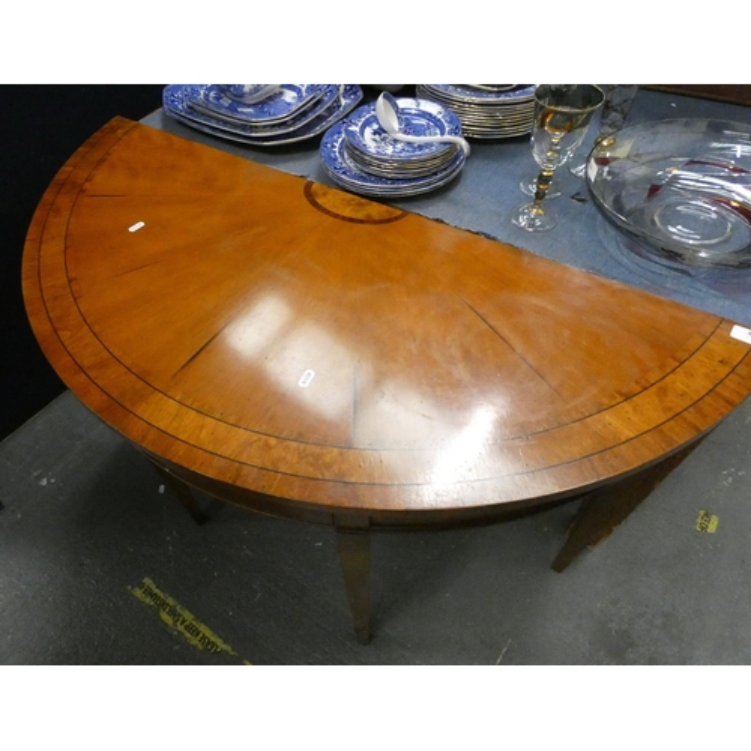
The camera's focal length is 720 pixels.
- How long is the stack of plate at column 260, row 114, measured along its longest visible side (centimeters)?
- Approximately 34 cm.
- How far apart, point to point, are the blue and white plate at column 262, row 134 and the stack of plate at column 260, row 114 (centimeters)?
- Approximately 4 cm.
- From end to end, how long is the blue and white plate at column 262, row 134 (centimeters)?
- Approximately 33 cm.
